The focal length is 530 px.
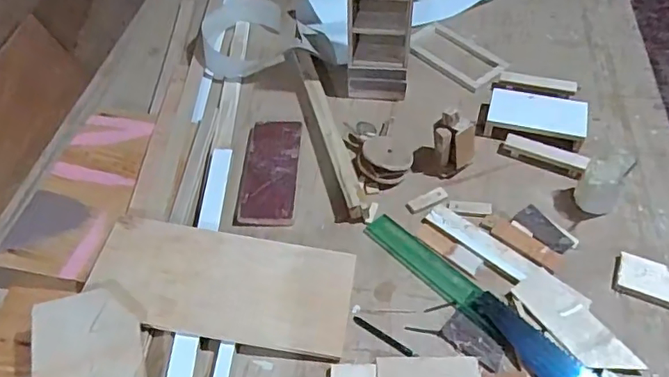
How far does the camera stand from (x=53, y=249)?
2.615ft

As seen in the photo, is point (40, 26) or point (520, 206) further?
point (40, 26)

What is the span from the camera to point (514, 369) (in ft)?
2.265

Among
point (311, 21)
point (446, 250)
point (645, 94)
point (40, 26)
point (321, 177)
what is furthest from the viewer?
point (40, 26)

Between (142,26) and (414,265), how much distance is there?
856mm

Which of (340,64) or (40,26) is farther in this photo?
(40,26)

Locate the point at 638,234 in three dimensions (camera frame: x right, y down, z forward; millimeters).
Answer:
(467, 70, 818)

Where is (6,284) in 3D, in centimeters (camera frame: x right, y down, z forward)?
(-51.7, 15.1, 83.9)

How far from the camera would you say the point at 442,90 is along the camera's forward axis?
1.075 meters

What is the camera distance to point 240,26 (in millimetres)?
1207

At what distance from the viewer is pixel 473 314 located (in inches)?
29.25

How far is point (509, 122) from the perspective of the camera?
36.87 inches

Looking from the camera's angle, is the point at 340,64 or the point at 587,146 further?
the point at 340,64

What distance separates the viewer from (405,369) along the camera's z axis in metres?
0.696

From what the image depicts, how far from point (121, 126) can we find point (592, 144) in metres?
0.842

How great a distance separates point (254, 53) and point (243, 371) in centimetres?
69.5

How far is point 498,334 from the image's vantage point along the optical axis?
2.365 feet

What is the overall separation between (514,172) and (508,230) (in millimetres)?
126

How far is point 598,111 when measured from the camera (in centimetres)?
99.5

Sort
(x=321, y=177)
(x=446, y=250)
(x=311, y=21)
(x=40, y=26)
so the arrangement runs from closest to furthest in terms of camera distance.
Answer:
(x=446, y=250), (x=321, y=177), (x=311, y=21), (x=40, y=26)

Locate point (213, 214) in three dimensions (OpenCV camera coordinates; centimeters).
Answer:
(-19.4, 4.2, 85.6)

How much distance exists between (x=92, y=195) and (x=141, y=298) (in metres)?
0.225

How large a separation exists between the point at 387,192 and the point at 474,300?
0.756 feet
